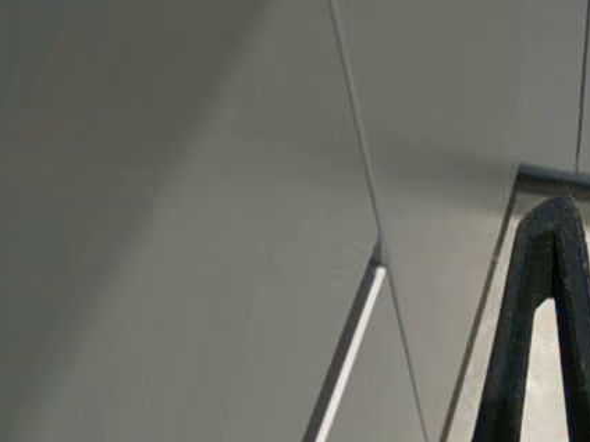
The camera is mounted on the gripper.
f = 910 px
point x=532, y=103 depth (from camera) ... 35.2in
farthest of point x=400, y=299 and point x=568, y=97 ... point x=568, y=97
point x=544, y=428 z distance from camera ... 35.2in
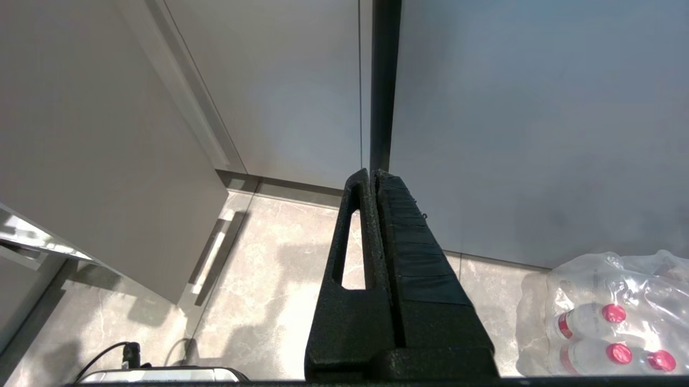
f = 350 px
point x=611, y=238 depth (from camera) ... 25.6in
farthest of point x=290, y=233 and point x=114, y=20 ... point x=290, y=233
point x=156, y=261 z distance from camera ... 26.9in
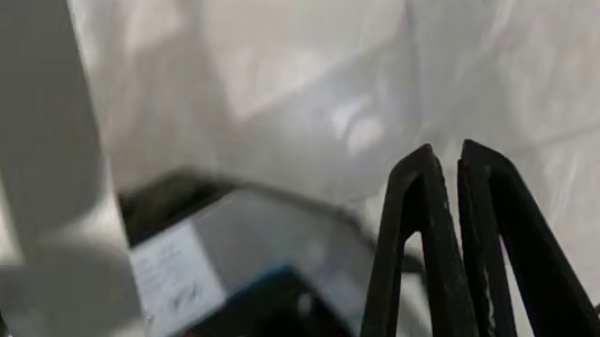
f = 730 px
point x=164, y=263 depth (from camera) ... 27.1in
farthest of point x=535, y=165 and point x=360, y=29 ... point x=535, y=165
point x=205, y=160 z distance from camera ... 39.3in
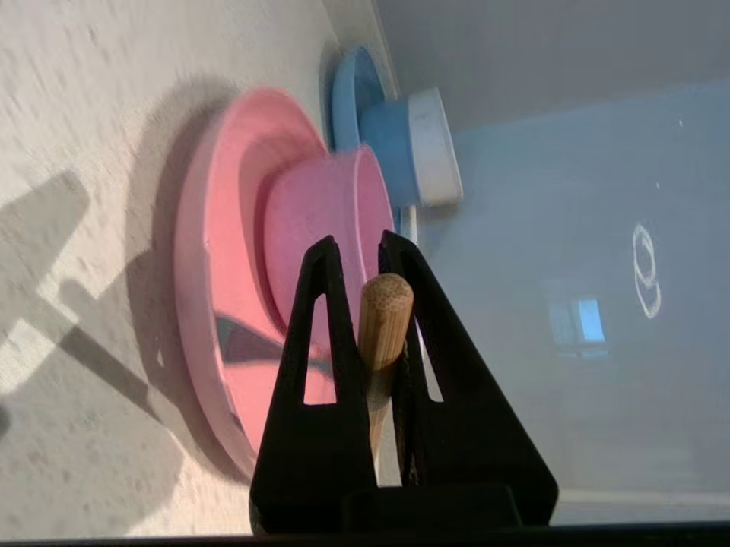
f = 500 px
point x=601, y=217 depth (from camera) ... 20.0in
farthest of point x=598, y=396 and point x=93, y=82 ... point x=598, y=396
point x=598, y=445 z distance from camera ... 16.2in
